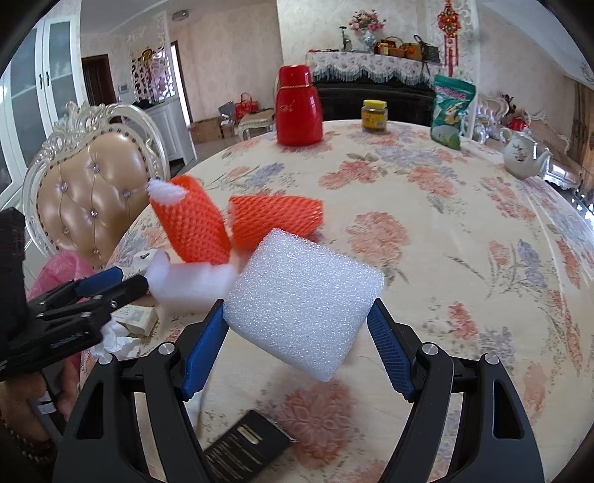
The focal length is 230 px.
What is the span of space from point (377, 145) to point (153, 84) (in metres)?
3.460

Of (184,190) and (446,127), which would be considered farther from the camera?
(446,127)

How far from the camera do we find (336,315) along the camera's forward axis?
101 mm

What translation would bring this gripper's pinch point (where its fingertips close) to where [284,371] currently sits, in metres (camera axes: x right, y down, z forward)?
(-0.013, 0.078, 0.057)

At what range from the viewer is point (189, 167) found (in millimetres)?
2928

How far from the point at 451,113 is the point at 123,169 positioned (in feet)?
3.272

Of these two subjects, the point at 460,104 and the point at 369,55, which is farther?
the point at 369,55

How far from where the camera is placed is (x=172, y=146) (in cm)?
271.9

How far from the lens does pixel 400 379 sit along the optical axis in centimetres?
6.5

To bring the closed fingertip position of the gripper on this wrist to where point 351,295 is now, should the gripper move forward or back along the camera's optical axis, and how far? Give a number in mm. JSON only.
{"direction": "back", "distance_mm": 23}

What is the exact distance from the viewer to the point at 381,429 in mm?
135

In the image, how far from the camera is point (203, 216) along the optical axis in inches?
9.22

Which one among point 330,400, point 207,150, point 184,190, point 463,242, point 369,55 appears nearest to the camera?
point 330,400

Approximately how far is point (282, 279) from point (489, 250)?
342mm

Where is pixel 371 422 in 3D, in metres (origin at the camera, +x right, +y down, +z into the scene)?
(0.061, 0.147, 0.141)

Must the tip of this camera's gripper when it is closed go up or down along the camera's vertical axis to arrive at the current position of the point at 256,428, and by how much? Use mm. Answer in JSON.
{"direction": "down", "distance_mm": 88}

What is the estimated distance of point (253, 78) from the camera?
3.055m

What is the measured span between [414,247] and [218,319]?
0.904ft

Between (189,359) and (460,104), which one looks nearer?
(189,359)

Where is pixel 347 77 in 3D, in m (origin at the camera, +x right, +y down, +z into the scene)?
(0.495, -1.700, 1.829)

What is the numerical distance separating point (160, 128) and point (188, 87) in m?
1.306

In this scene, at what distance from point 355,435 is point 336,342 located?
0.402 feet

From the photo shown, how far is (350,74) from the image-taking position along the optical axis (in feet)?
5.919

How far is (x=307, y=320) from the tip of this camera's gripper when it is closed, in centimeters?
2.9

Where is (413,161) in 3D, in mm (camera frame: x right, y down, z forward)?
(291, -213, 498)

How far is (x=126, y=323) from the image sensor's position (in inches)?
7.99

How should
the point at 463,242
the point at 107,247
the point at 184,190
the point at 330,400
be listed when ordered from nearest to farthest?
the point at 330,400 < the point at 184,190 < the point at 463,242 < the point at 107,247
